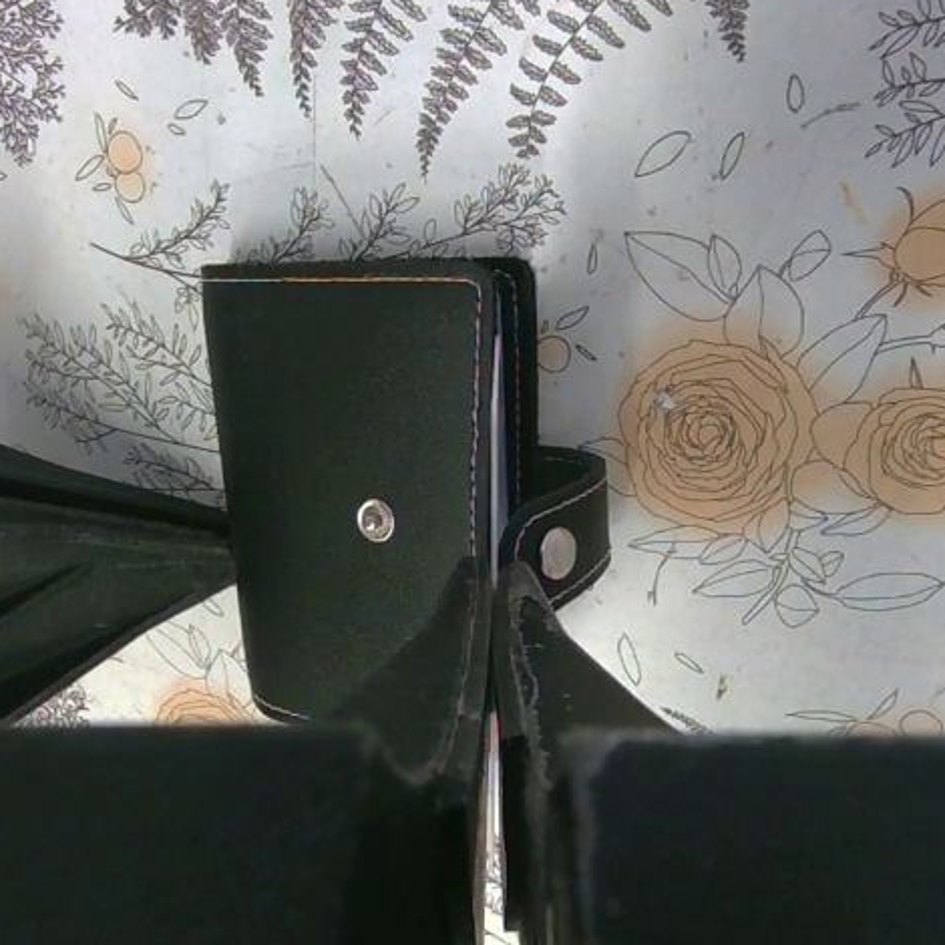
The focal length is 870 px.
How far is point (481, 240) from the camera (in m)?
0.187
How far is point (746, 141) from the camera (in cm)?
16.5
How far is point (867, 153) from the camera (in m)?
0.160
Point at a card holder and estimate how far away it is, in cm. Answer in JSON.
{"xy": [395, 477], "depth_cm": 17.5}
